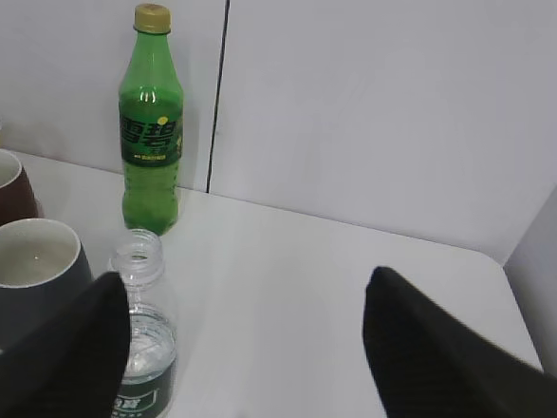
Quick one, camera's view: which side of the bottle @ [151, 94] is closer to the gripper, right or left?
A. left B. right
B
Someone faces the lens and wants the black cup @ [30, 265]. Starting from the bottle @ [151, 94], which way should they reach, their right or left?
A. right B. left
A
